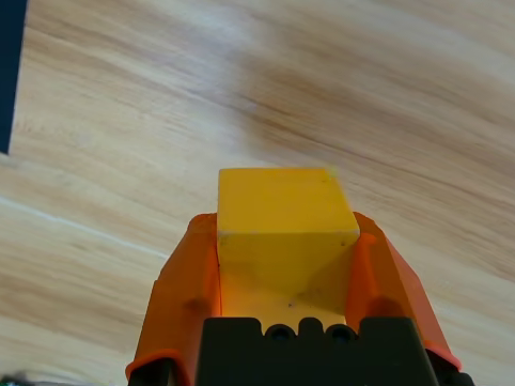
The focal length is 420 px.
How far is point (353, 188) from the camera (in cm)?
21.7
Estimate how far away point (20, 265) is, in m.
0.249
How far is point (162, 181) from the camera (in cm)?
21.8
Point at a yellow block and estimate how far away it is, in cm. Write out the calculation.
Position in the image: (287, 227)
Edge pixels: (218, 249), (352, 247)
Size in pixels = sqrt((352 - 218)^2 + (249 - 247)^2) = 134 px
Actual size: about 3.8 cm
Distance = focal length * actual size / size in pixels = 420 * 3.8 / 134 = 11.9 cm
